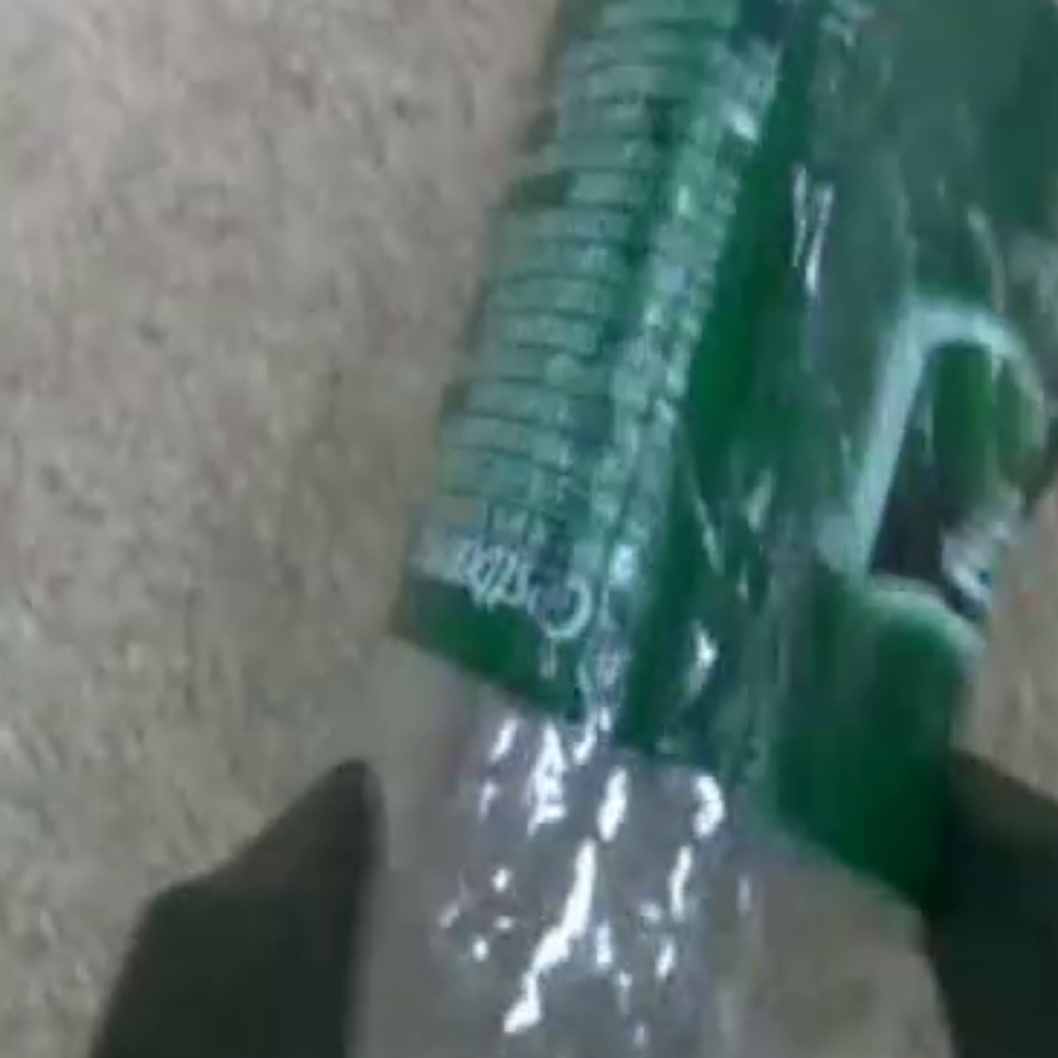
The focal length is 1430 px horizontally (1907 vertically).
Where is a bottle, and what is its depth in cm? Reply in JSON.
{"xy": [813, 305], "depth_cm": 11.1}
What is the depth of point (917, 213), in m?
0.112
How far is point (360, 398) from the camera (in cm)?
16.9
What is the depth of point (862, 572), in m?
0.114
